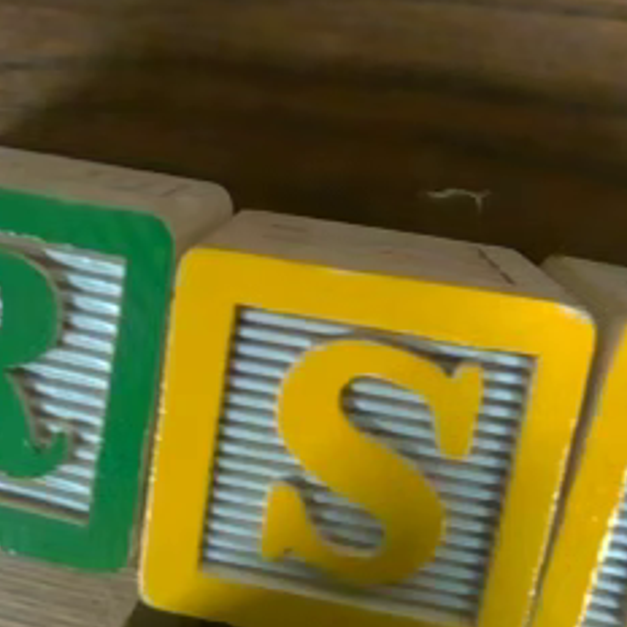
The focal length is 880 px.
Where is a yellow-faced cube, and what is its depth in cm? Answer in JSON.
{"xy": [377, 352], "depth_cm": 6.5}
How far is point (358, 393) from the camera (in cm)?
6.6
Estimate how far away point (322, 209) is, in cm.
9.4
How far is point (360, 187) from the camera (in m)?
0.09
